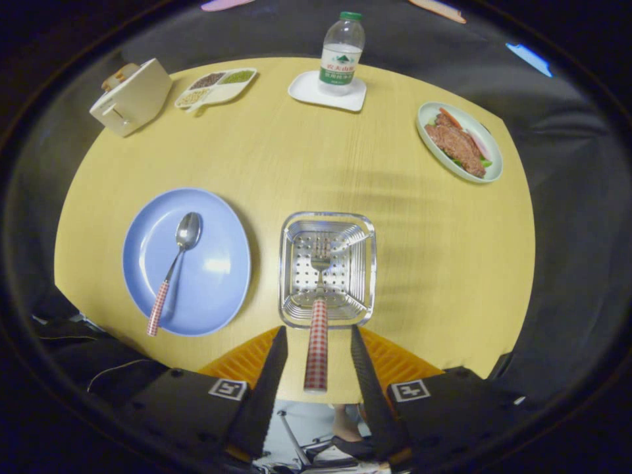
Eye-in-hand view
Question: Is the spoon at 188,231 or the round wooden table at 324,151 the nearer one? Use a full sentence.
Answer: Depth-wise, of the spoon at 188,231 and the round wooden table at 324,151, the nearer is the spoon.

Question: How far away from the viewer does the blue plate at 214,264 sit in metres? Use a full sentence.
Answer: The distance between the lens and the blue plate at 214,264 is 0.254 meters.

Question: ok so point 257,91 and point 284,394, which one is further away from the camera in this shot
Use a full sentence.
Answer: Looking at point 257,91 and point 284,394, the one further back is point 257,91.

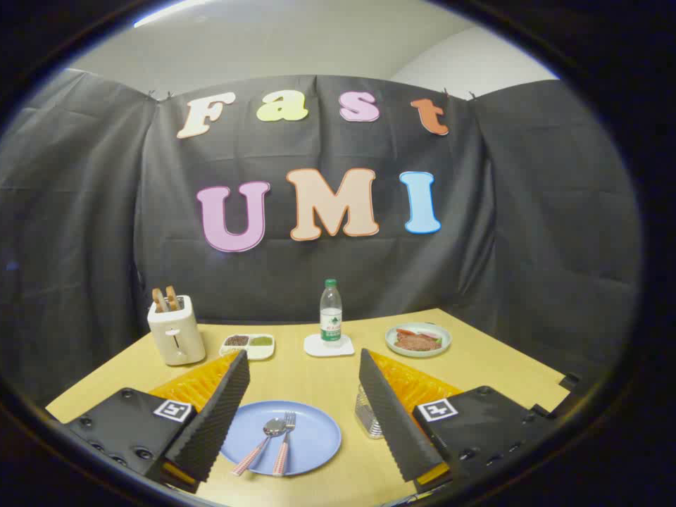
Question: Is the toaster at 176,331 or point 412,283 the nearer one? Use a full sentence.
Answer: Depth-wise, of the toaster at 176,331 and point 412,283, the nearer is the toaster at 176,331.

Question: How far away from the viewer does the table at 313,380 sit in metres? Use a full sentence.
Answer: The distance between the lens and the table at 313,380 is 0.449 meters.

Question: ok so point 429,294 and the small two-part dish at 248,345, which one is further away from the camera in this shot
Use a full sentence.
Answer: Looking at point 429,294 and the small two-part dish at 248,345, the one further back is point 429,294.

